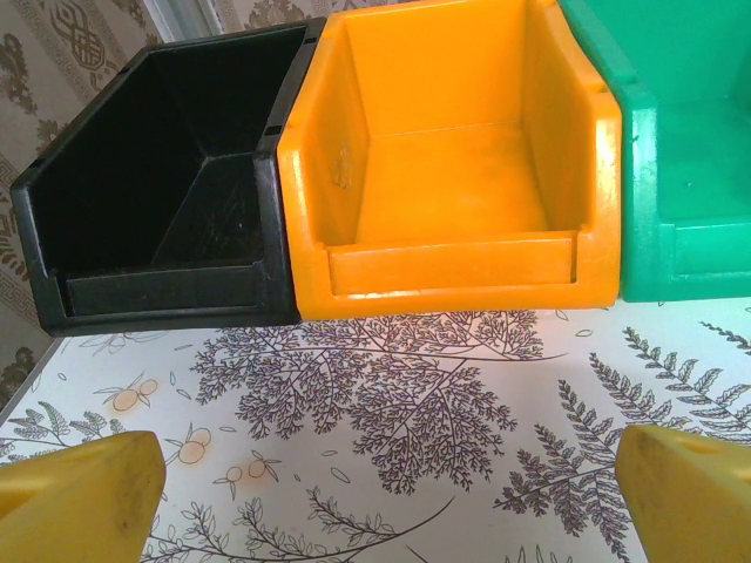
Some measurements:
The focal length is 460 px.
**Would the yellow-orange bin at pixel [450, 153] remain out of reach after the fingertips travel 0.11 metres straight toward it?**
yes

**quick one: does the yellow-orange bin at pixel [450, 153] move right or left to get to the black bin at pixel [149, 211]?**
left

